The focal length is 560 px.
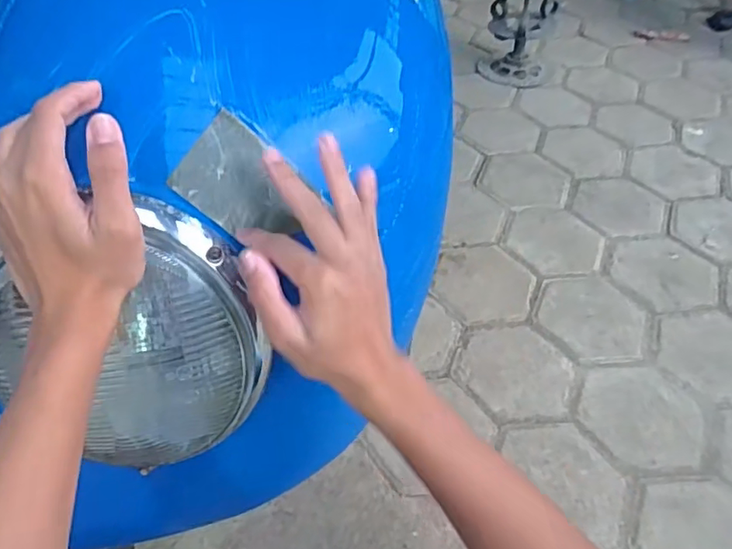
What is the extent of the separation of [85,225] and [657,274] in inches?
46.10

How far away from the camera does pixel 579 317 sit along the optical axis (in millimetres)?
1097

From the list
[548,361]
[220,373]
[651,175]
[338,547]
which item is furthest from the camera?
[651,175]

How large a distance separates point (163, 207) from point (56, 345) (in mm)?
123

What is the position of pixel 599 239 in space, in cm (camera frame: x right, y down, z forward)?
(48.8, -7.0, 125.0)

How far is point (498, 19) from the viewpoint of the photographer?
173.2cm

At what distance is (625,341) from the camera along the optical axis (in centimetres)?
105.7

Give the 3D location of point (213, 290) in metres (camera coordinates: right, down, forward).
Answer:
(-0.111, 0.012, 0.390)

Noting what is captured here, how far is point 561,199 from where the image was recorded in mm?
1345

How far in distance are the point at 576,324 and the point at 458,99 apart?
2.603 ft

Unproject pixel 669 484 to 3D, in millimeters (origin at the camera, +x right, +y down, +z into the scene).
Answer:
(445, 315, 867)

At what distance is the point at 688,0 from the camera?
7.489 ft

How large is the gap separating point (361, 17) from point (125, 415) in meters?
0.421

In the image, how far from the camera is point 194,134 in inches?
15.17

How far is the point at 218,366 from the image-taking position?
1.341 feet

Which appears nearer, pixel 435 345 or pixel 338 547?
pixel 338 547

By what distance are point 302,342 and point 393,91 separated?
11.25 inches

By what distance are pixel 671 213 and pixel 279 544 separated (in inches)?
43.75

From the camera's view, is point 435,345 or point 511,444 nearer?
point 511,444

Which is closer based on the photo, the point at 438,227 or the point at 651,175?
the point at 438,227

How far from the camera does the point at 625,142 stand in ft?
4.902

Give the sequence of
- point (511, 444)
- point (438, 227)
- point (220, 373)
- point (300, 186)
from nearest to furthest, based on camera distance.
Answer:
point (300, 186), point (220, 373), point (438, 227), point (511, 444)

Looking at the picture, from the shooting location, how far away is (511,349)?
1029mm
